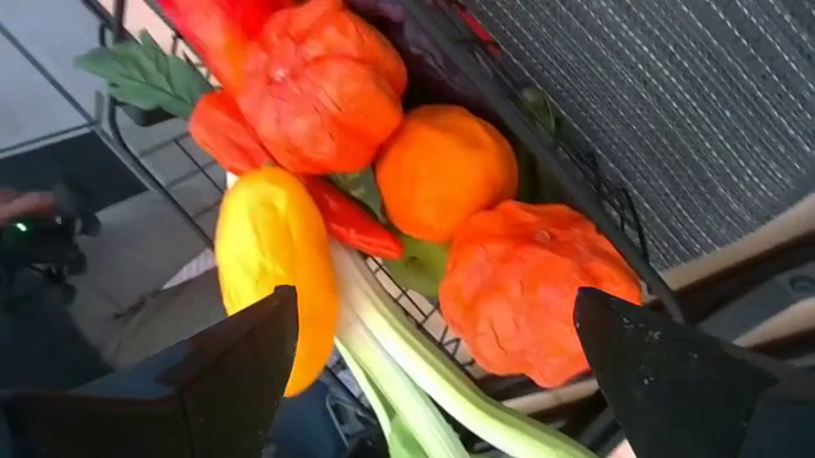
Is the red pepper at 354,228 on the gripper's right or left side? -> left
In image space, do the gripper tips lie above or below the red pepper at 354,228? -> below
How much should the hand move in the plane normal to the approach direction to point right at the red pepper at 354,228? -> left: 37 millimetres; down: 21 millimetres
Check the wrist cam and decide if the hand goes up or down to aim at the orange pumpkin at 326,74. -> up
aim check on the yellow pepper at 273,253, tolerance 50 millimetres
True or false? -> false
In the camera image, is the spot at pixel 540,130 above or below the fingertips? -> above
